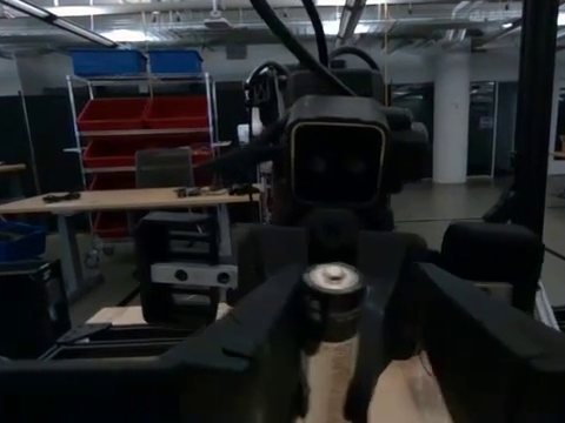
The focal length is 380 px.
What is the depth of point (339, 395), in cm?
10.7
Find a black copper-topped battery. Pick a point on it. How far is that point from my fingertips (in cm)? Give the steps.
Where the fingertips would meet: at (356, 281), depth: about 11.0 cm
Black copper-topped battery: at (336, 289), depth: about 9.1 cm
Forward = object depth - fingertip depth = 9.1 - 11.0 = -1.9 cm
Right of the fingertips: about -0.7 cm
Down from the fingertips: about -0.1 cm
Straight-line distance = sqrt(forward^2 + right^2 + down^2) = sqrt((-1.9)^2 + (-0.7)^2 + (-0.1)^2) = 2.0 cm
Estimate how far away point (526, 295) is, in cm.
17.5
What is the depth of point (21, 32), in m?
4.365
